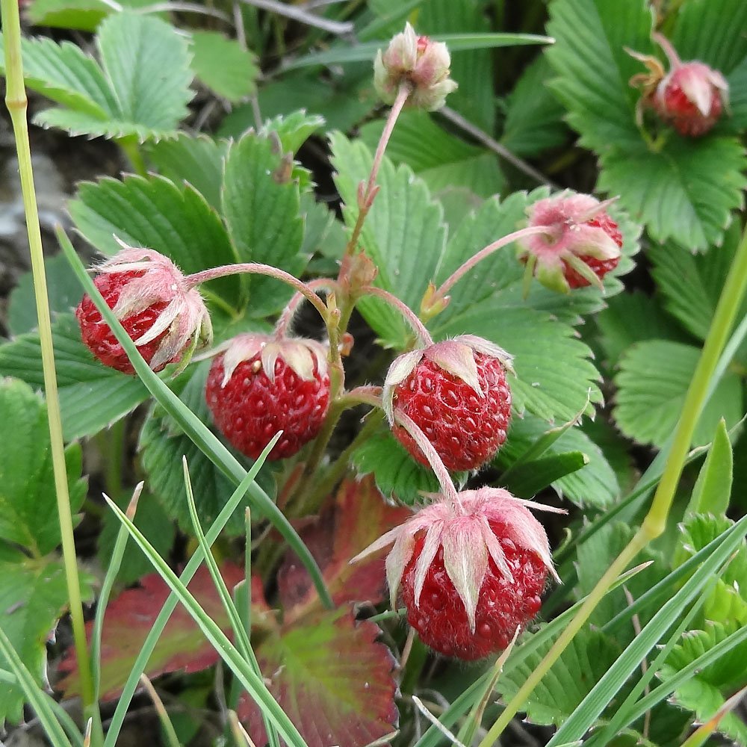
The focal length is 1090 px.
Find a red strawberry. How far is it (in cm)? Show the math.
Position in the image: (468, 570)
Edge pixels: (420, 637), (522, 501)
Size in the image = sqrt((522 - 420)**2 + (637 - 501)**2) = 170 px
Real size ~ 1.4 cm
Depth = focal length * real size / size in the image = 1090 * 1.4 / 170 = 9.0 cm
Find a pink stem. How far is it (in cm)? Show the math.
Position in the image: (376, 166)
Edge pixels: (348, 254), (405, 82)
Size in the image = sqrt((405 - 348)**2 + (254 - 82)**2) = 181 px
Real size ~ 1.7 cm
Depth = focal length * real size / size in the image = 1090 * 1.7 / 181 = 10.2 cm
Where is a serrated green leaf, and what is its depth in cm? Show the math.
Position in the image: (392, 233)
Edge pixels: (362, 143), (404, 345)
Size in the image = sqrt((404 - 362)**2 + (345 - 143)**2) = 206 px
Real size ~ 2.3 cm
Depth = focal length * real size / size in the image = 1090 * 2.3 / 206 = 12.2 cm
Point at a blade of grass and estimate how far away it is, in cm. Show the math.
Position in the image: (196, 424)
Edge pixels: (56, 233), (331, 606)
Size in the image = sqrt((331 - 56)**2 + (606 - 233)**2) = 463 px
Real size ~ 3.9 cm
Depth = focal length * real size / size in the image = 1090 * 3.9 / 463 = 9.2 cm
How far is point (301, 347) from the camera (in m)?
0.100
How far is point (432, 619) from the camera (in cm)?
9.2
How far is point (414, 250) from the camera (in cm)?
12.2
